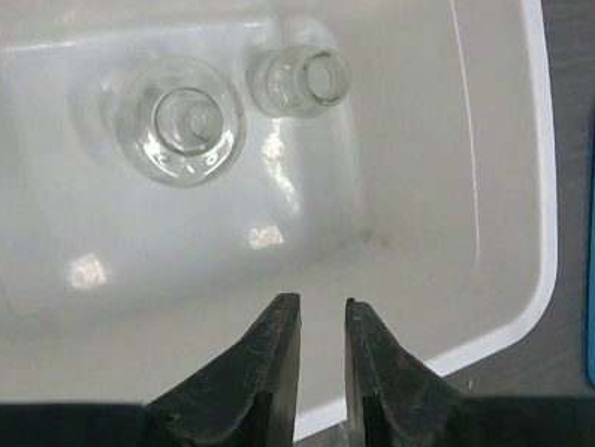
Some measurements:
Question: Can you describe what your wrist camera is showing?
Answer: Two clear glass containers are inside a white plastic bin on a dark surface, with my dark gripper fingers reaching in from the bottom edge and a bit of something blue at the right.

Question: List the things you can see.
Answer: White bin, two clear glass containers, gripper fingers, blue edge, dark surface

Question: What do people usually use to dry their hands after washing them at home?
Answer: A hand towel

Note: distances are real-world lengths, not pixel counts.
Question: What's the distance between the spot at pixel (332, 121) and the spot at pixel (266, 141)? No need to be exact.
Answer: 0.06 meters

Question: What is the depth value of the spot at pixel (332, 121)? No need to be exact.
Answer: 0.45 meters

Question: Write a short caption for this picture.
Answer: A gripper hovers over a white bin holding two clear glass vessels.

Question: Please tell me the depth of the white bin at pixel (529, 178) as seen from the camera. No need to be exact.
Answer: 0.32 meters

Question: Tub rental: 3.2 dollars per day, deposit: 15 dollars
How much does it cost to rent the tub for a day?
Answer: Renting the tub costs 3.2 dollars per day.

